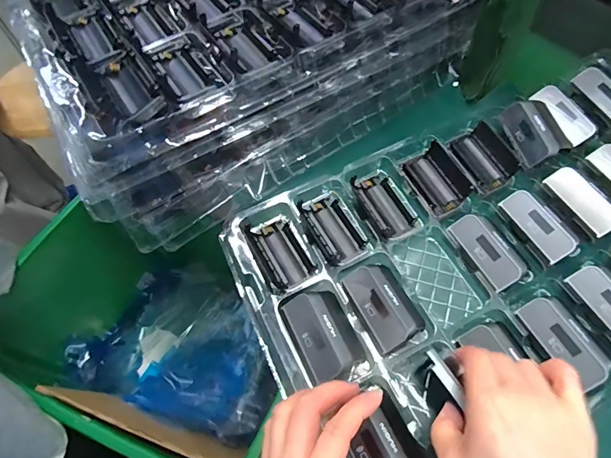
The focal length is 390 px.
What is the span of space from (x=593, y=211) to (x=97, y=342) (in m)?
0.81

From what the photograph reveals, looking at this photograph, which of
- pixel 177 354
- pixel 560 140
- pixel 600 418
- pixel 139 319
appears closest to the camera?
pixel 600 418

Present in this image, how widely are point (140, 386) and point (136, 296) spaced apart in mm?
176

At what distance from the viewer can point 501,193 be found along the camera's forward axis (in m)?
0.39

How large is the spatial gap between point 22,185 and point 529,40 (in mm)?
1312

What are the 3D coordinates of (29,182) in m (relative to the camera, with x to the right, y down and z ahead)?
(-0.808, -0.137, 1.205)

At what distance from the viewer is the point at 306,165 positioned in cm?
43.5

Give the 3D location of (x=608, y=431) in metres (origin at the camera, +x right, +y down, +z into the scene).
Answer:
(0.235, 0.157, 0.286)

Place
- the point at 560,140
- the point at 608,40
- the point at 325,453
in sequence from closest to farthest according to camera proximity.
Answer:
the point at 325,453 < the point at 560,140 < the point at 608,40

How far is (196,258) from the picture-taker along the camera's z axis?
0.82m

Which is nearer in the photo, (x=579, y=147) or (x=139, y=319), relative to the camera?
(x=579, y=147)

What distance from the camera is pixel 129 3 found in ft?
1.33

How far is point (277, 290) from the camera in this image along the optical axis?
0.36 metres

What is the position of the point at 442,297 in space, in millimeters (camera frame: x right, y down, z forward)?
(127, 64, 351)

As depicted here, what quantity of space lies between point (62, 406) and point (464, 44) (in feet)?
2.07

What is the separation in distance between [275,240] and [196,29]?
21.0cm

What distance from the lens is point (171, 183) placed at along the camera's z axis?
0.39 m

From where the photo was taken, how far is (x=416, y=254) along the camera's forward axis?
37.3 cm

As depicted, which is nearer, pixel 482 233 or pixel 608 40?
pixel 482 233

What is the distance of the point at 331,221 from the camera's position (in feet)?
1.28

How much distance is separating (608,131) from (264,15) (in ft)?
1.28

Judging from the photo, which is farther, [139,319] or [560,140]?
[139,319]

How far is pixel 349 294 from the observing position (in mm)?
343
